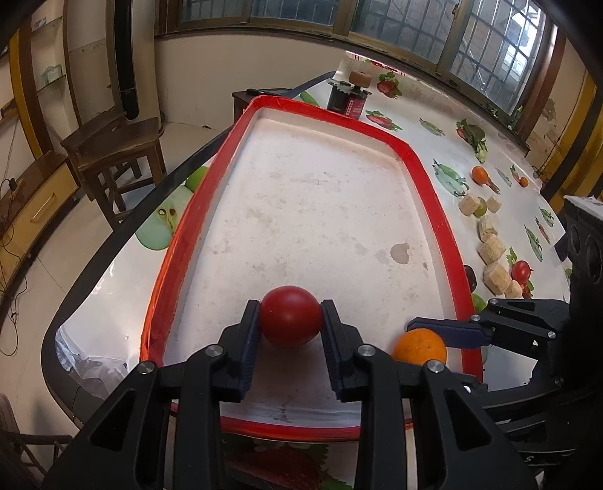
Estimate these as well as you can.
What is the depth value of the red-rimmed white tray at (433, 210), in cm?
Roughly 20.2 centimeters.
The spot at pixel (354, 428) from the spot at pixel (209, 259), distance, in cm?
Roughly 13.2 centimeters.
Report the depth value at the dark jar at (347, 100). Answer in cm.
Roughly 29.5 centimeters.
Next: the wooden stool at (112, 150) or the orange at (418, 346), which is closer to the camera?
The orange.
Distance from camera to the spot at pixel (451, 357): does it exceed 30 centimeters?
No.
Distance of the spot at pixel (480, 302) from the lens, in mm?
Roughly 171 millimeters.
